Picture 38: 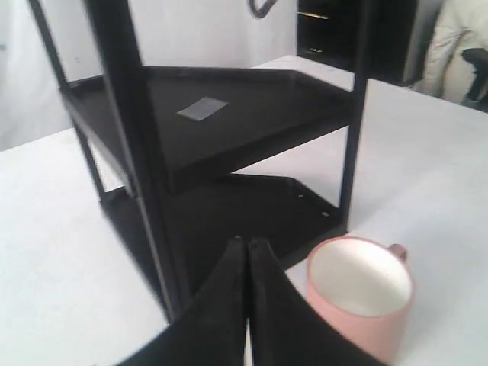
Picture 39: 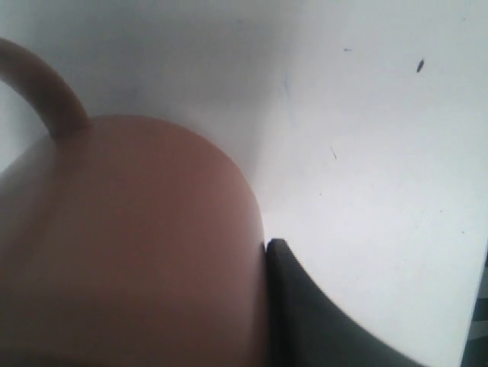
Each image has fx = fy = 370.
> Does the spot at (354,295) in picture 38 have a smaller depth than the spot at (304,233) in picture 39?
nope
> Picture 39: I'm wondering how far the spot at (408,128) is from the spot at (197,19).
3.4 inches
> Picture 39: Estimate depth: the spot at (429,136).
5.6 inches
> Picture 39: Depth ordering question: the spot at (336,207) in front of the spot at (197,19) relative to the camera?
nope
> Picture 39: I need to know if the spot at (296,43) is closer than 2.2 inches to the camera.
nope
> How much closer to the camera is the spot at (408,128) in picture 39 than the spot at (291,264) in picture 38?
10.7 inches
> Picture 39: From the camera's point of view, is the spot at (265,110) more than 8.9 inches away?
nope
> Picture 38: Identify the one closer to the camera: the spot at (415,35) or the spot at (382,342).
the spot at (382,342)
